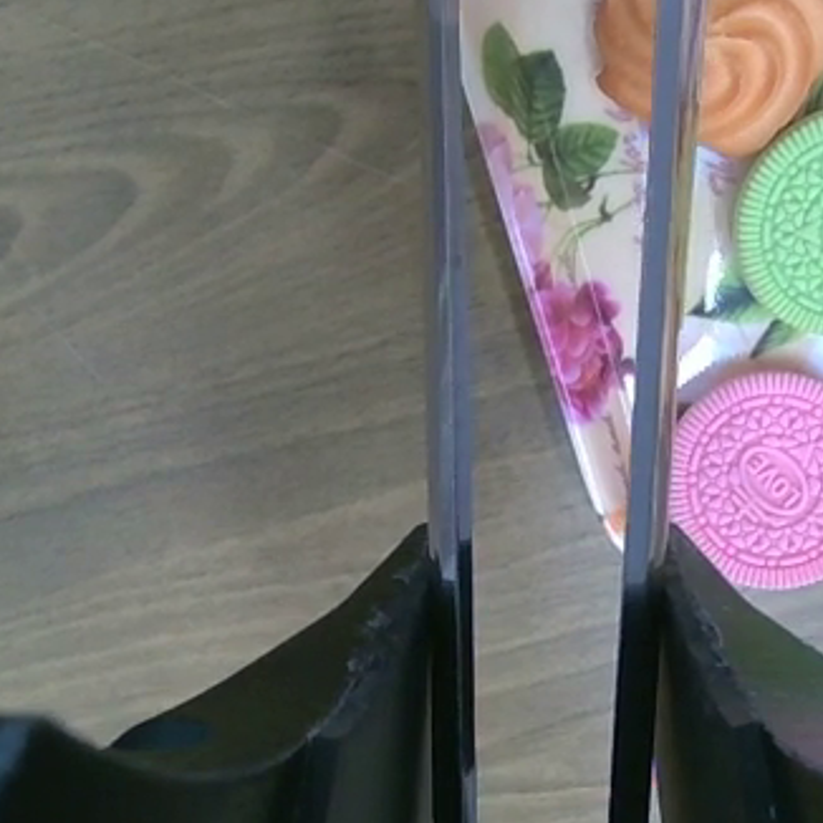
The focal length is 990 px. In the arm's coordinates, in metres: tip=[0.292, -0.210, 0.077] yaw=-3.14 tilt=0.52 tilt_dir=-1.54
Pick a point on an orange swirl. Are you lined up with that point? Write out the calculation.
Orange swirl: at (720, 39)
Spot straight below the gripper: (555, 403)
Error right in the picture ≈ 0.029 m
Error up in the picture ≈ 0.073 m
Picture right, in the arm's axes = (cos(yaw), sin(yaw)) = (cos(-3.14), sin(-3.14)) = (-1.000, -0.002)
Picture up, in the arm's axes = (-sin(yaw), cos(yaw)) = (0.002, -1.000)
Move = error right × picture right + error up × picture up = 0.029 × (-1.000, -0.002) + 0.073 × (0.002, -1.000) = (-0.029, -0.073) m
New position = tip + move = (0.292, -0.210) + (-0.029, -0.073) = (0.263, -0.283) m
Distance to move = √((-0.029)² + (-0.073)²) = 0.079 m
Lined up (within 0.02 m)? 0.079 ≥ 0.02, so no
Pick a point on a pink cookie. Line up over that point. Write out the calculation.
Pink cookie: at (778, 480)
Spot straight below the gripper: (555, 403)
Error right in the picture ≈ 0.046 m
Error up in the picture ≈ -0.010 m
Picture right, in the arm's axes = (cos(yaw), sin(yaw)) = (cos(-3.14), sin(-3.14)) = (-1.000, -0.002)
Picture up, in the arm's axes = (-sin(yaw), cos(yaw)) = (0.002, -1.000)
Move = error right × picture right + error up × picture up = 0.046 × (-1.000, -0.002) + (-0.010) × (0.002, -1.000) = (-0.046, 0.010) m
New position = tip + move = (0.292, -0.210) + (-0.046, 0.010) = (0.246, -0.200) m
Distance to move = √((-0.046)² + 0.010²) = 0.047 m
Lined up before the move (within 0.02 m)? 0.047 ≥ 0.02, so no
